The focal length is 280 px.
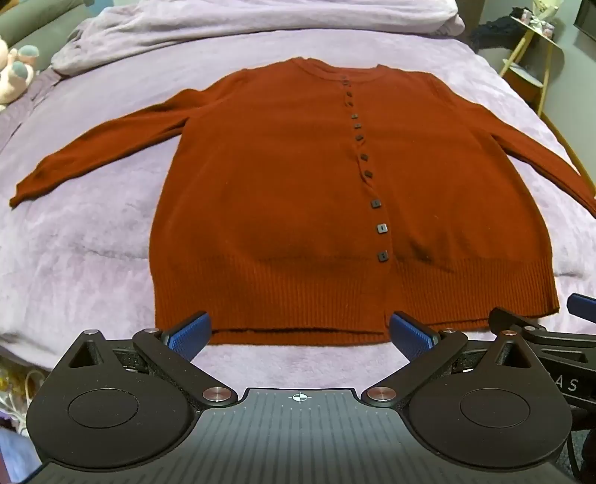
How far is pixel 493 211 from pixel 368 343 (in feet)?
0.72

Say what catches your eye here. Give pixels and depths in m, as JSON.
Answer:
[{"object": "lilac bed cover", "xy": [93, 242], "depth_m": 0.271}]

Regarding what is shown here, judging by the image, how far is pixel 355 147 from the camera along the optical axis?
1.068ft

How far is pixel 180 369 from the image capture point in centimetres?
6.8

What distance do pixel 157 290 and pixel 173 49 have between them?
2.504ft

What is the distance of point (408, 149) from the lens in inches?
12.86

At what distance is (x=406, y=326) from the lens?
0.11 meters

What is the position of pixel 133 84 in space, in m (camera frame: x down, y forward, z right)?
(-0.382, 0.490, -0.389)

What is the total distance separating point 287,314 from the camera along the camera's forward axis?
233 mm

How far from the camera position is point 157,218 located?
0.27 meters

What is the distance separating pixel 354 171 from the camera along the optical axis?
30.3 centimetres

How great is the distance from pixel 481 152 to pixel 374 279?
0.27 m

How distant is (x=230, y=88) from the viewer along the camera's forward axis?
1.368 ft

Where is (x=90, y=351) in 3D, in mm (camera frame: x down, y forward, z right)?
(37, 73, -73)

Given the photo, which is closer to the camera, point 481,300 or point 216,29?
point 481,300

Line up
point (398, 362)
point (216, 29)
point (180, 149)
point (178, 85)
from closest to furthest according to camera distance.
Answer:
1. point (398, 362)
2. point (180, 149)
3. point (178, 85)
4. point (216, 29)

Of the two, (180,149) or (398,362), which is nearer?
(398,362)

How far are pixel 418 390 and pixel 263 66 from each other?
0.60 meters
